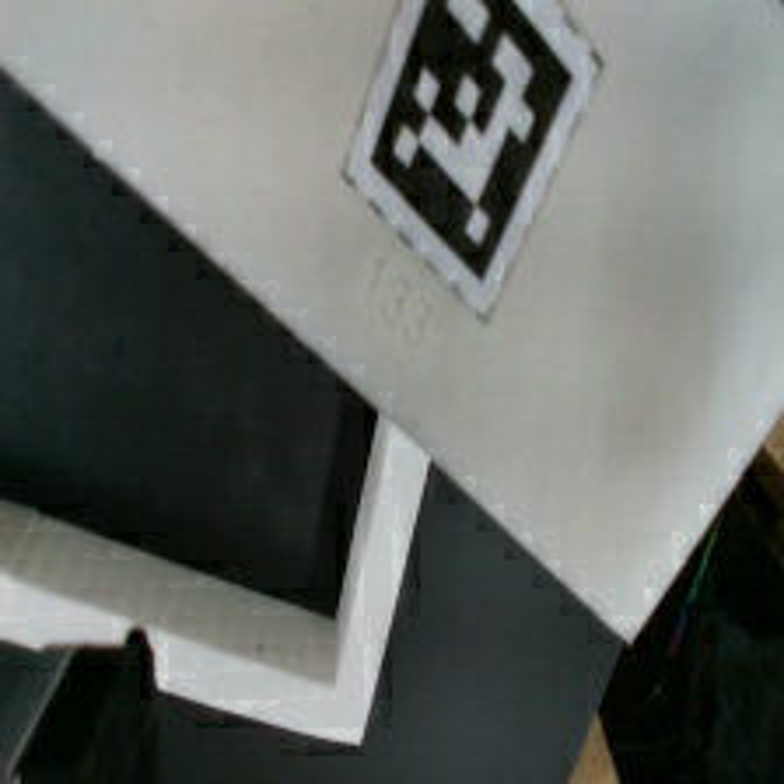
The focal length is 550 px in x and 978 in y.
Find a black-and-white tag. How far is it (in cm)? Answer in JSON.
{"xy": [470, 110], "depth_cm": 7.4}
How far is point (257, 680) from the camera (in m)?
0.274
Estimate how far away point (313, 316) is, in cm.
8.2
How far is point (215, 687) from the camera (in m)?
0.271
